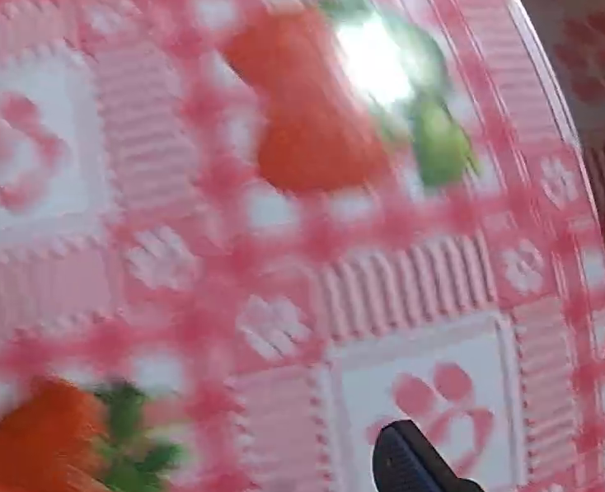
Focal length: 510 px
The point at (172, 477) is less than 8 cm from camera, true?
Answer: no
Distance of the point at (221, 179) from the lens? Answer in centimeters. Answer in a sentence.
Answer: It's about 19.8 cm away.
What distance separates the point at (21, 382) from the camera? Answer in centimeters. Answer in a sentence.
Answer: The camera is 17.7 cm from the point at (21, 382).
If you measured straight from the point at (21, 382) to the point at (178, 335) with a ruler, what would you get? Answer in centimeters. Tell me briefly.
Answer: Looks like 7.0 cm.
How far back from the lens is the point at (178, 335)? Answer in centimeters. Answer in a sentence.
Answer: The camera is 18.5 cm from the point at (178, 335).
Ranking the point at (144, 477) and the point at (213, 138) by distance from the camera, which comes out farther? Answer in a sentence.
Answer: The point at (213, 138) is more distant.
